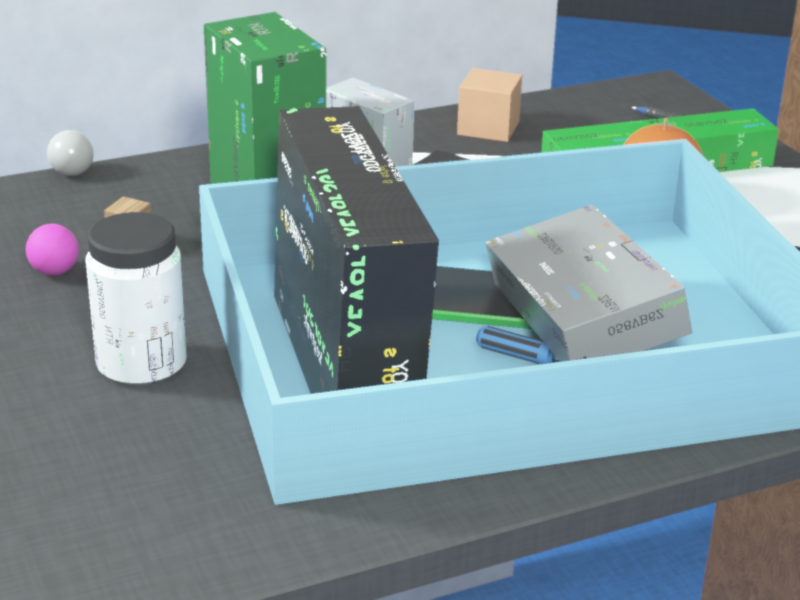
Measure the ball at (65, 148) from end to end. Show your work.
Real size ≈ 3.9 cm
Edges: (54, 136), (86, 169)
Size in the image = √((86 - 54)² + (169 - 136)²) = 46 px
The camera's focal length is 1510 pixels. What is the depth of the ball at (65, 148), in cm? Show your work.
Distance from the camera = focal length × real size / size in the image = 1510 × 3.9 / 46 = 128.0 cm
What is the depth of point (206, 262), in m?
1.156
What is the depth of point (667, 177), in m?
1.243
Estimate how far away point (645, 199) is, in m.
1.249
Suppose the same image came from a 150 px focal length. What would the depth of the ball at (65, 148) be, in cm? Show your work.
Distance from the camera = focal length × real size / size in the image = 150 × 3.9 / 46 = 12.7 cm
